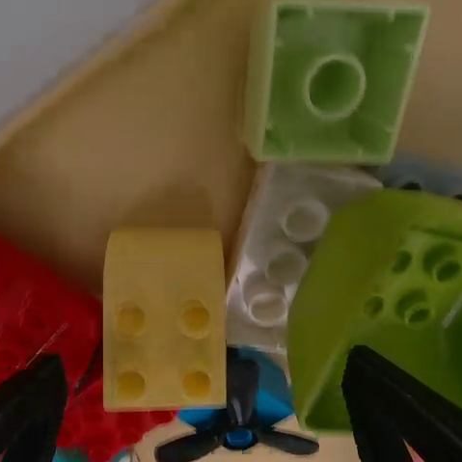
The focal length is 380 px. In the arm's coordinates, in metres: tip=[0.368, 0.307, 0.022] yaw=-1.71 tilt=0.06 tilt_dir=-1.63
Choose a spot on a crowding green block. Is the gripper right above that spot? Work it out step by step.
Crowding green block: pixel (337, 279)
Going straight down, the gripper lands at: (204, 354)
Gap right in the picture ~ 0.036 m
Gap up in the picture ~ 0.018 m
Picture right, in the arm's axes = (cos(yaw), sin(yaw)) = (cos(-1.71), sin(-1.71)) = (-0.139, -0.990)
Picture up, in the arm's axes = (-sin(yaw), cos(yaw)) = (0.990, -0.139)
Move = gap right * picture right + gap up * picture up = 0.036 * (-0.139, -0.990) + 0.018 * (0.990, -0.139) = (0.013, -0.038) m
Target = tip + move = (0.368, 0.307) + (0.013, -0.038) = (0.381, 0.269) m
Distance to move = sqrt(0.013**2 + (-0.038)**2) = 0.040 m
Lined up (within 0.02 m)? 0.040 >= 0.02, so no
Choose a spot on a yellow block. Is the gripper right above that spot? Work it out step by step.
Yellow block: pixel (164, 342)
Going straight down, the gripper lands at: (204, 354)
Gap right in the picture ~ -0.010 m
Gap up in the picture ~ 0.003 m
Picture right, in the arm's axes = (cos(yaw), sin(yaw)) = (cos(-1.71), sin(-1.71)) = (-0.139, -0.990)
Picture up, in the arm's axes = (-sin(yaw), cos(yaw)) = (0.990, -0.139)
Move = gap right * picture right + gap up * picture up = -0.010 * (-0.139, -0.990) + 0.003 * (0.990, -0.139) = (0.004, 0.009) m
Target = tip + move = (0.368, 0.307) + (0.004, 0.009) = (0.372, 0.316) m
Distance to move = sqrt(0.004**2 + 0.009**2) = 0.010 m
Lined up (within 0.02 m)? 0.010 < 0.02, so yes
